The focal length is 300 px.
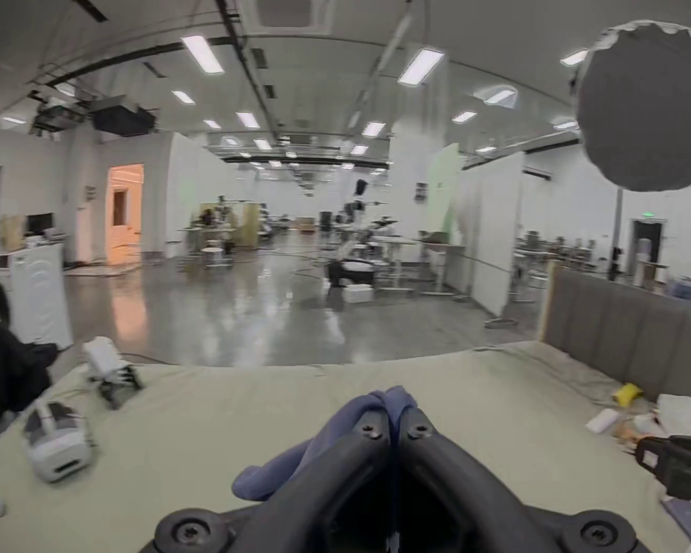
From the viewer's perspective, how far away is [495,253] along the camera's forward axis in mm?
2908

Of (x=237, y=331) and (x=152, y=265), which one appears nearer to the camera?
(x=237, y=331)

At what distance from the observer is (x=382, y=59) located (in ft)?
15.134

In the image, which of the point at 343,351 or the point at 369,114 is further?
the point at 369,114

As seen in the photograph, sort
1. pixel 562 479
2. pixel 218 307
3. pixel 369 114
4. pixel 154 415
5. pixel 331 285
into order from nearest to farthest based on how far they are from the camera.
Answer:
1. pixel 562 479
2. pixel 154 415
3. pixel 218 307
4. pixel 331 285
5. pixel 369 114

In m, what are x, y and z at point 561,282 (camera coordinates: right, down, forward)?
(0.907, 0.022, 1.021)

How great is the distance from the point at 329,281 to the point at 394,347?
2.158 meters

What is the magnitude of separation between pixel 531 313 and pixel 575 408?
9.916 ft

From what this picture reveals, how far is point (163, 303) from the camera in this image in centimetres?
332.1

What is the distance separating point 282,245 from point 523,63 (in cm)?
680.6

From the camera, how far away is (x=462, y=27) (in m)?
3.842

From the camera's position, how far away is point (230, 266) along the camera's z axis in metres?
5.758

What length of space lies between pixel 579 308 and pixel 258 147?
784.1cm

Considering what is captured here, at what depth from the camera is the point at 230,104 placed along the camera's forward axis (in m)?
6.147

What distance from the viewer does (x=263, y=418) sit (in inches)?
28.38

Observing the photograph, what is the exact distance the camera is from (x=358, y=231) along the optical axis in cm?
409.8

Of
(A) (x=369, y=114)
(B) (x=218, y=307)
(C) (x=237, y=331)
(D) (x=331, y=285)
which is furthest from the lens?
(A) (x=369, y=114)

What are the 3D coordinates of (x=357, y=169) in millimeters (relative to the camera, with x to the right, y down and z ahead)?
(244, -2585, 6870)

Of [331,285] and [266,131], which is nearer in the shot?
[331,285]

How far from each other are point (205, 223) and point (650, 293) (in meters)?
6.557

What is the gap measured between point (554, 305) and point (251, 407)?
1231 mm

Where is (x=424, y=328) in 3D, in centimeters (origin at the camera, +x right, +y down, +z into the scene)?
(75.1, 50.3, 275.5)

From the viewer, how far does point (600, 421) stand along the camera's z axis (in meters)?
0.543
